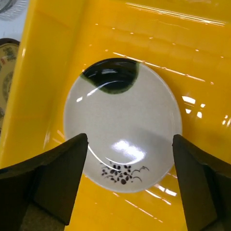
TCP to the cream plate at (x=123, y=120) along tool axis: 0.05 m
